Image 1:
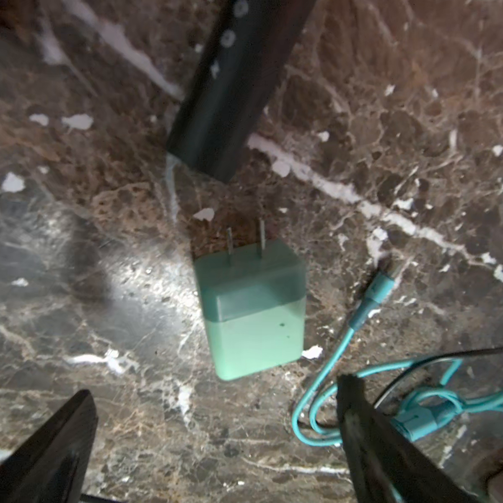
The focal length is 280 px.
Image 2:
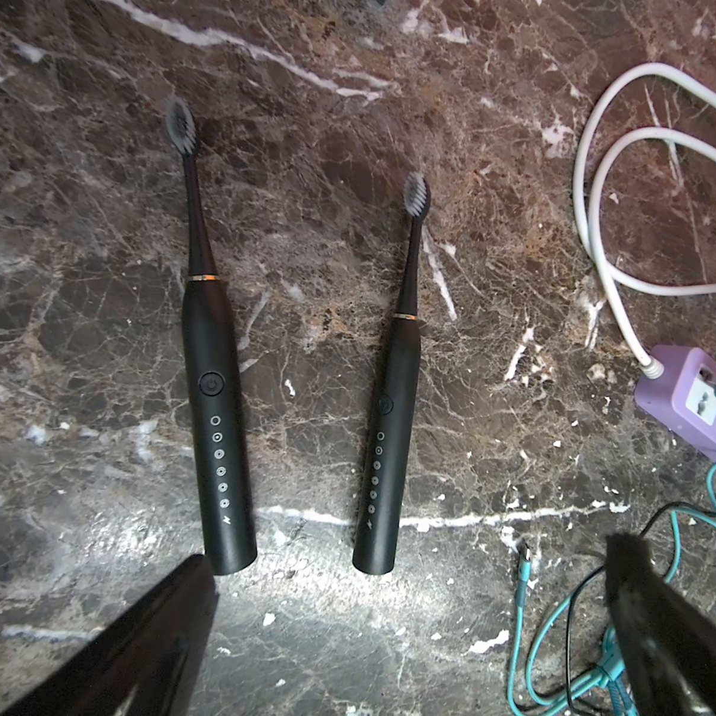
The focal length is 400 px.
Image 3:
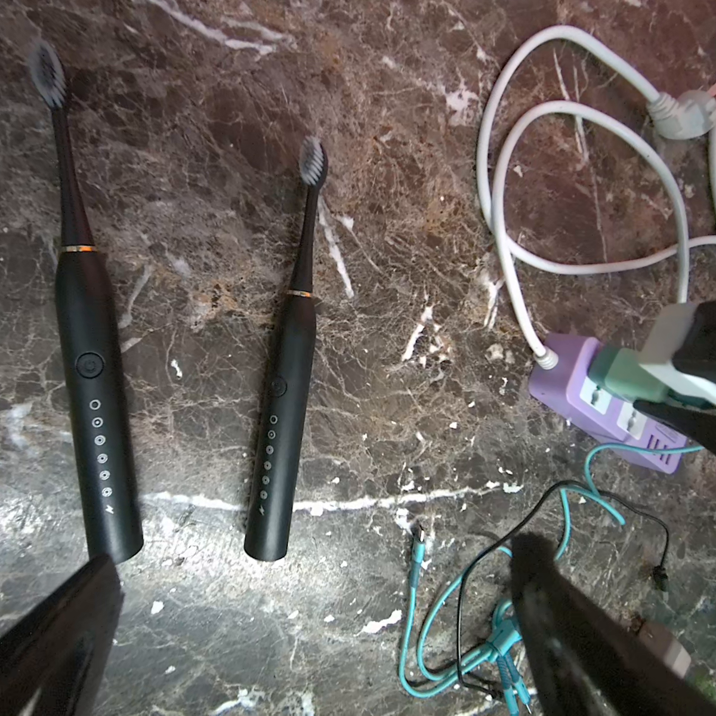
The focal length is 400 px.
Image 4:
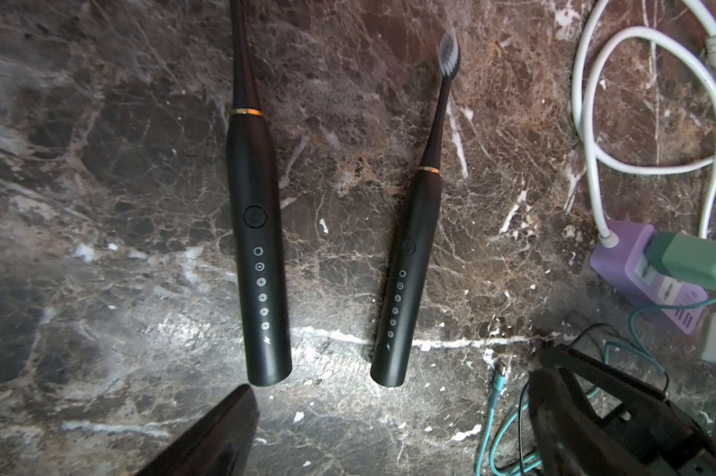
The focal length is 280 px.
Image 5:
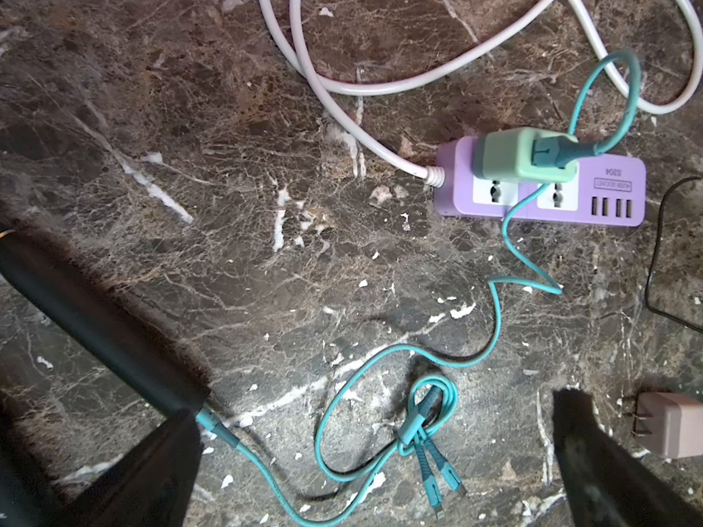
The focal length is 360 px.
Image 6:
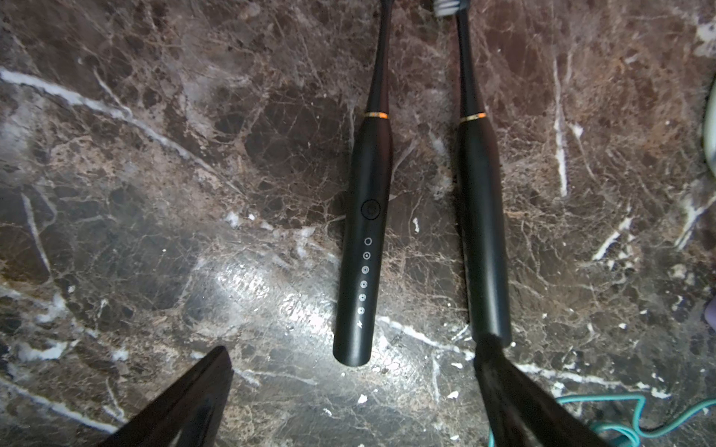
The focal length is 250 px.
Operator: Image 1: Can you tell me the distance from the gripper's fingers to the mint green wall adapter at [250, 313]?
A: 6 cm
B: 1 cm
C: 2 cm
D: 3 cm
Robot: D
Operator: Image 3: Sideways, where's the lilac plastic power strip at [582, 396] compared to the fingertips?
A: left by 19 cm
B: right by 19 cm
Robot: B
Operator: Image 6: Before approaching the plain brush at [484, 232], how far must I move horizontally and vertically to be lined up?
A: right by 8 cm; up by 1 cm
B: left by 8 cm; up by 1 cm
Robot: A
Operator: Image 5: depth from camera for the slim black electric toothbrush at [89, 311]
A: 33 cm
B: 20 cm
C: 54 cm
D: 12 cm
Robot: B
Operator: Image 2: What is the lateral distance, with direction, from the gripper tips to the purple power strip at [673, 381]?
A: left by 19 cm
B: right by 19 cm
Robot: B
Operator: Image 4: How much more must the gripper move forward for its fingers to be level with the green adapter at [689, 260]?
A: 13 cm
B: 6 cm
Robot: A
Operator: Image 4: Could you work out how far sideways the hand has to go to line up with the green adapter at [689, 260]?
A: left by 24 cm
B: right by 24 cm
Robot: B
